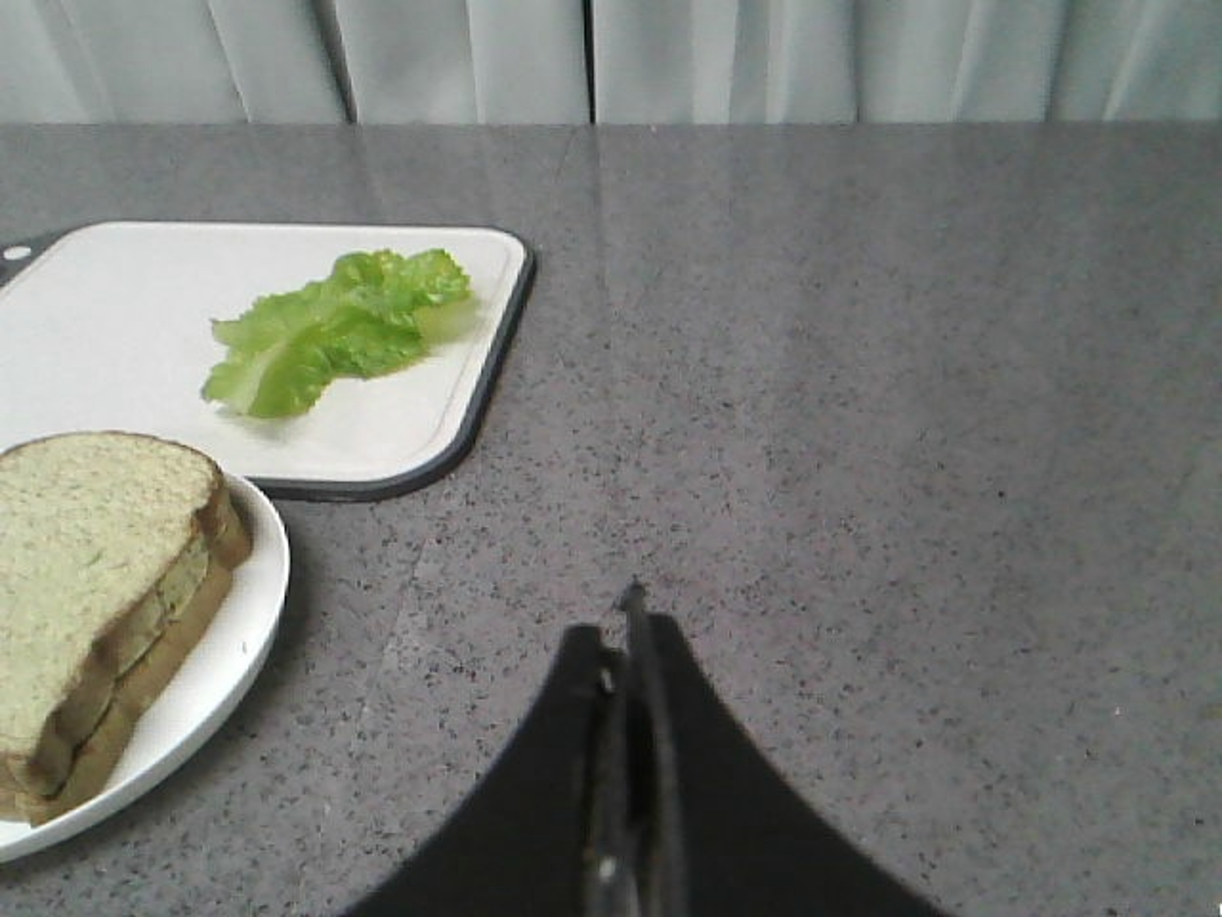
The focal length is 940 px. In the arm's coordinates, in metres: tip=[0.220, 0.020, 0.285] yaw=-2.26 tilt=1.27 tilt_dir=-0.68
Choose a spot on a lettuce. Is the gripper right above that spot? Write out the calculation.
Lettuce: at (350, 323)
Spot straight below the gripper: below the picture
Error right in the picture ~ -0.143 m
Error up in the picture ~ 0.338 m
Picture right, in the arm's axes = (cos(yaw), sin(yaw)) = (cos(-2.26), sin(-2.26)) = (-0.636, -0.772)
Picture up, in the arm's axes = (-sin(yaw), cos(yaw)) = (0.772, -0.636)
Move = error right * picture right + error up * picture up = -0.143 * (-0.636, -0.772) + 0.338 * (0.772, -0.636) = (0.352, -0.105) m
Goal = tip + move = (0.220, 0.020) + (0.352, -0.105) = (0.572, -0.085) m
Length of the move = sqrt(0.352**2 + (-0.105)**2) = 0.367 m
Lined up (within 0.02 m)? 0.367 >= 0.02, so no
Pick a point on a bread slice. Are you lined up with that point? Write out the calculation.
Bread slice: at (125, 535)
Spot straight below the gripper: below the picture
Error right in the picture ~ -0.187 m
Error up in the picture ~ 0.176 m
Picture right, in the arm's axes = (cos(yaw), sin(yaw)) = (cos(-2.26), sin(-2.26)) = (-0.636, -0.772)
Picture up, in the arm's axes = (-sin(yaw), cos(yaw)) = (0.772, -0.636)
Move = error right * picture right + error up * picture up = -0.187 * (-0.636, -0.772) + 0.176 * (0.772, -0.636) = (0.255, 0.032) m
Goal = tip + move = (0.220, 0.020) + (0.255, 0.032) = (0.475, 0.052) m
Length of the move = sqrt(0.255**2 + 0.032**2) = 0.257 m
Lined up (within 0.02 m)? 0.257 >= 0.02, so no
